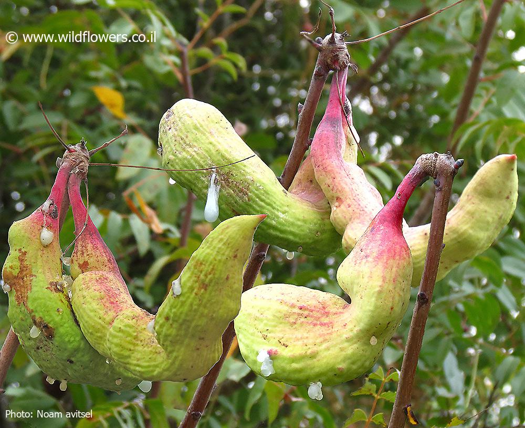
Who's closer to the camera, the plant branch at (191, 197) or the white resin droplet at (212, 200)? white resin droplet
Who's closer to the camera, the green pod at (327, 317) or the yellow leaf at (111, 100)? green pod
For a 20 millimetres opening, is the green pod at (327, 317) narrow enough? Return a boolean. False
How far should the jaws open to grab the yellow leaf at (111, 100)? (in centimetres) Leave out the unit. 1.2
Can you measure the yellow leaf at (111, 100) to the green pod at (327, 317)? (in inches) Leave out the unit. 11.6
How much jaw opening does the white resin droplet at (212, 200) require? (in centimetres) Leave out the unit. 0.4
